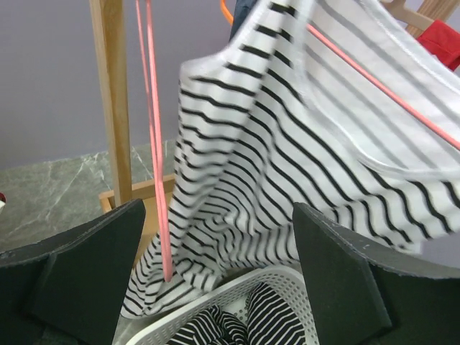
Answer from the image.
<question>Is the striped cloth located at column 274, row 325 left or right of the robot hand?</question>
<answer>Looks like right.</answer>
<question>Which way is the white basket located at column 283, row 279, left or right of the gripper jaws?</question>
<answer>Right.</answer>
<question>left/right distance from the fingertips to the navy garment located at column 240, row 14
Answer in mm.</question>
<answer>That's 18 mm to the right.</answer>
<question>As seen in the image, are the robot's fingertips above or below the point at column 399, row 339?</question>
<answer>In the image, the robot's fingertips are above the point at column 399, row 339.</answer>
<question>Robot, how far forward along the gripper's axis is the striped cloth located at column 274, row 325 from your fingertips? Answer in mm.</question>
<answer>Estimated 15 mm.</answer>
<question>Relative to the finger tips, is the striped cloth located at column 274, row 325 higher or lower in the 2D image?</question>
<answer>The striped cloth located at column 274, row 325 is lower in the 2D image.</answer>
